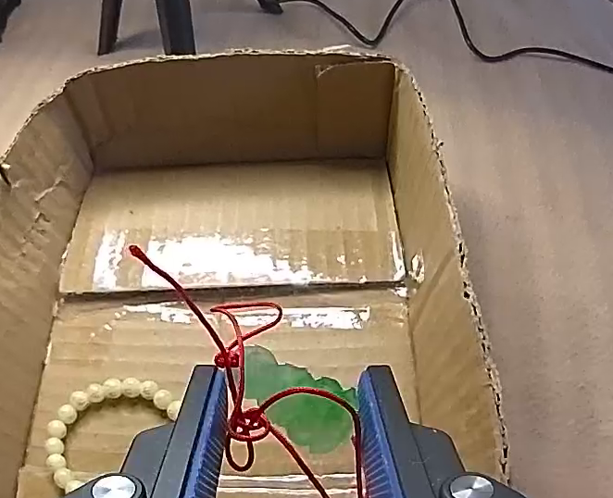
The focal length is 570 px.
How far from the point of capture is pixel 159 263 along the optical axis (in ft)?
0.819

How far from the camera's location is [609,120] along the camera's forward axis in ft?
1.020

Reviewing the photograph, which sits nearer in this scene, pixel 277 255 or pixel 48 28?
pixel 277 255

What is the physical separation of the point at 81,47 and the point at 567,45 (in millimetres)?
355

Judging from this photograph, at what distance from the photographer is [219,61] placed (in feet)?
0.810

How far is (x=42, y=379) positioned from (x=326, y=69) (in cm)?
18.4

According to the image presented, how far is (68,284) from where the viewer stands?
0.800ft

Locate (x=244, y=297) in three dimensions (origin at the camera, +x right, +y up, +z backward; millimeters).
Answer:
(-26, -20, -239)

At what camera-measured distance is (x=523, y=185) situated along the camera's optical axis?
0.917 feet

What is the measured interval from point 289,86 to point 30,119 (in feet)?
0.394

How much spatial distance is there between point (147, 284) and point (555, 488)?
0.618ft

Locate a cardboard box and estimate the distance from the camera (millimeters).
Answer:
(443, 216), 193 millimeters

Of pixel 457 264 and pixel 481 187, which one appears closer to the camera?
pixel 457 264

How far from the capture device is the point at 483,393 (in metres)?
0.152

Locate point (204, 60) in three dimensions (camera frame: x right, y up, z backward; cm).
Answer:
(-4.6, 8.6, -24.7)

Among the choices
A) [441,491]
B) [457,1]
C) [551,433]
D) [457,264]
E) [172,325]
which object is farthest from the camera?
[457,1]

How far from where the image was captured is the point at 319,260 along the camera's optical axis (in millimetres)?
247

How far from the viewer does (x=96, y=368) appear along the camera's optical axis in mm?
222

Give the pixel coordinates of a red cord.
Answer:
(230, 360)
